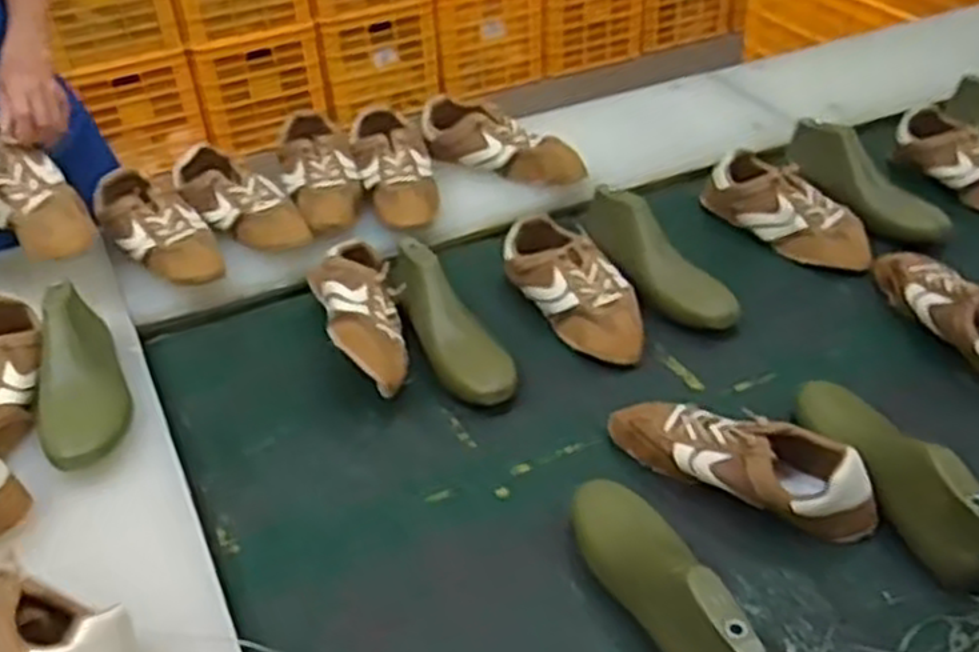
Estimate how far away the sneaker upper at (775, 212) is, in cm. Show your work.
Edges: (713, 167), (872, 264)
Physical span ≈ 25.2 cm
Span in pixels = sqrt((872 - 713)^2 + (264 - 167)^2) = 186 px
Focal length ≈ 940 px
Distance from the camera = focal length * physical span / span in pixels = 940 * 25.2 / 186 = 127.4 cm
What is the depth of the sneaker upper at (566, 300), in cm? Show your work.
Edges: (517, 221), (639, 363)
Physical span ≈ 22.8 cm
Span in pixels = sqrt((639 - 517)^2 + (363 - 221)^2) = 187 px
Distance from the camera = focal length * physical span / span in pixels = 940 * 22.8 / 187 = 114.6 cm
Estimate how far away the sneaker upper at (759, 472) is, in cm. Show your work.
Edges: (611, 414), (878, 523)
Physical span ≈ 28.3 cm
Span in pixels = sqrt((878 - 611)^2 + (523 - 414)^2) = 288 px
Distance from the camera = focal length * physical span / span in pixels = 940 * 28.3 / 288 = 92.4 cm
